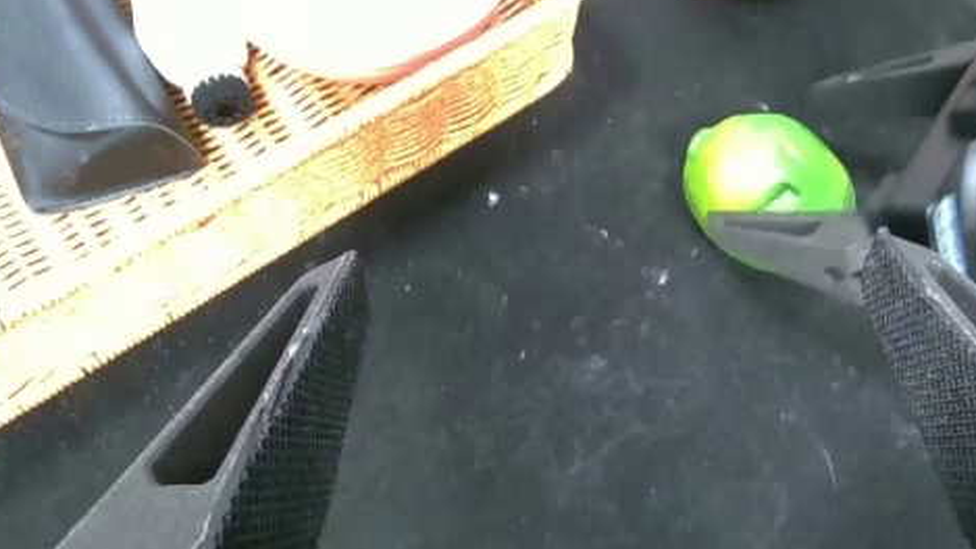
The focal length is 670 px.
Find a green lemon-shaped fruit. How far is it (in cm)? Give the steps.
Position in the image: (762, 165)
Edge pixels: (683, 179), (835, 156)
Size in the image = √((835 - 683)² + (179 - 156)²) = 154 px
Physical size ≈ 6.7 cm
Distance from the camera = focal length × physical size / size in the image = 670 × 6.7 / 154 = 29.1 cm
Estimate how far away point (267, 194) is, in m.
0.260
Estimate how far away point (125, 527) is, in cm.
6.9
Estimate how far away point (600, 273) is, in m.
0.324
